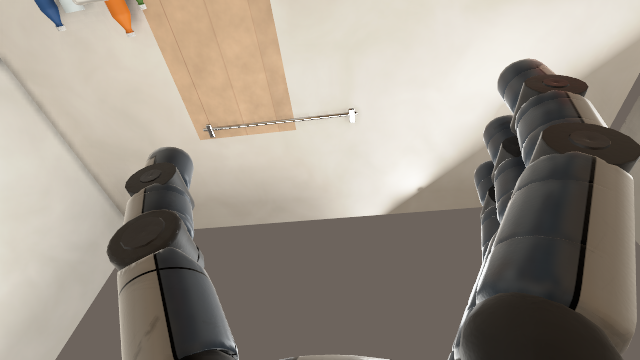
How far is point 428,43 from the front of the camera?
1302 mm

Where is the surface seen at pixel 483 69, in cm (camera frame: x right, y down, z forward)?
(75.6, -51.1, 136.8)

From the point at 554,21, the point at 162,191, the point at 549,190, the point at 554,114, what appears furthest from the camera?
the point at 554,21

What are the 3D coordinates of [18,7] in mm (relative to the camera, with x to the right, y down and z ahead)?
(-1265, -724, 1241)

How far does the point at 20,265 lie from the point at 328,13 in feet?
5.936

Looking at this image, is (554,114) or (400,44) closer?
(554,114)

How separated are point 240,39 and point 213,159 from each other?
701 mm

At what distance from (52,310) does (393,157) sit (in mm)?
1958

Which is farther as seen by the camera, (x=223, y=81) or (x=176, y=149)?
(x=223, y=81)

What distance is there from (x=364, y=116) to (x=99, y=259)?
179.9cm

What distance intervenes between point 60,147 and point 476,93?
221.0 centimetres

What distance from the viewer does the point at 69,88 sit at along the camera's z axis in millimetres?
1461

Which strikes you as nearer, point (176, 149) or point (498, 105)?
point (176, 149)

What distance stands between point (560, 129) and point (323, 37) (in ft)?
4.490

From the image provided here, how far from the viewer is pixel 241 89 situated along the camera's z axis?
144.9 centimetres

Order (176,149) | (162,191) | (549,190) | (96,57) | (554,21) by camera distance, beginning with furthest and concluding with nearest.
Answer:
(96,57)
(554,21)
(176,149)
(162,191)
(549,190)

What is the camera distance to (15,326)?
4.391 ft

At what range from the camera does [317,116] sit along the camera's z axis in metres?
1.526

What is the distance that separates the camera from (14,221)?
1372mm

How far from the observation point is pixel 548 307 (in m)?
0.039

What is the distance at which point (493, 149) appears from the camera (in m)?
0.116

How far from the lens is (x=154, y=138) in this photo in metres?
1.634

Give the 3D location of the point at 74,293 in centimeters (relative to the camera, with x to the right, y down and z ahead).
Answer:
(-135.4, 62.6, 163.1)
